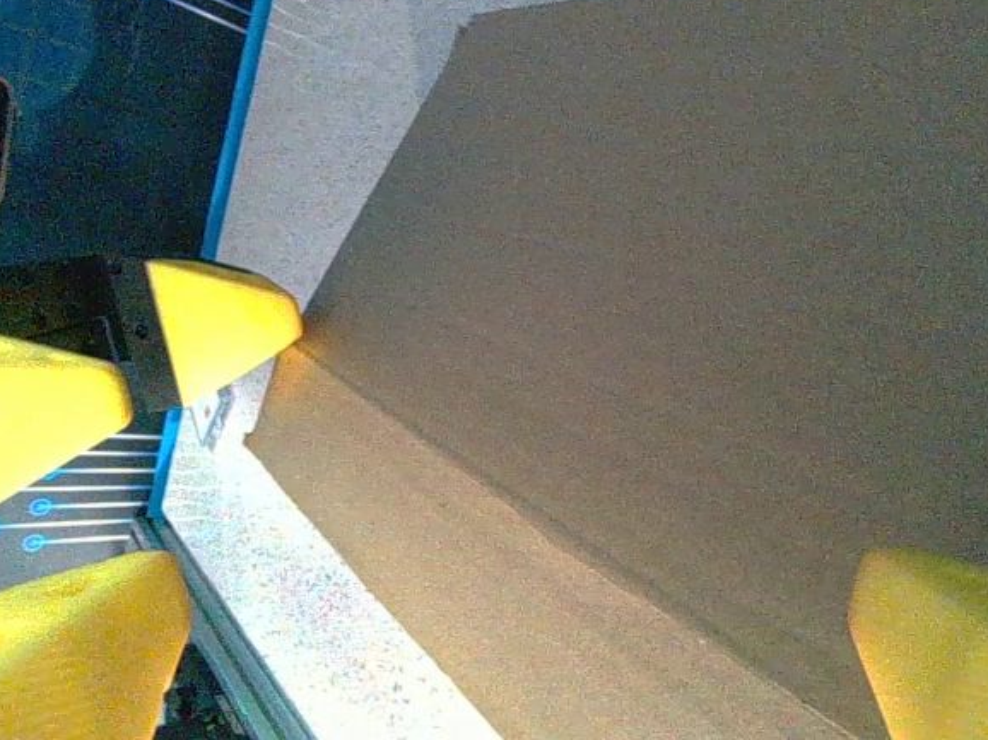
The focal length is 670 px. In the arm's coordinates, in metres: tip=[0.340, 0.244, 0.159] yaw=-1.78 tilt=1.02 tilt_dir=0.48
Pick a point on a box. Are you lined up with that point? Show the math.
Box: at (727, 262)
Spot straight below the gripper: (697, 565)
Offset right in the image: about 0.003 m
Offset up in the image: about 0.065 m
Image right, in the arm's axes = (cos(yaw), sin(yaw)) = (cos(-1.78), sin(-1.78)) = (-0.208, -0.978)
Image up, in the arm's axes = (-sin(yaw), cos(yaw)) = (0.978, -0.208)
Move = offset right * image right + offset up * image up = 0.003 * (-0.208, -0.978) + 0.065 * (0.978, -0.208) = (0.063, -0.016) m
New position = tip + move = (0.340, 0.244) + (0.063, -0.016) = (0.403, 0.228) m
Length of the move = sqrt(0.063^2 + (-0.016)^2) = 0.065 m
Lined up (within 0.02 m)? 0.065 >= 0.02, so no
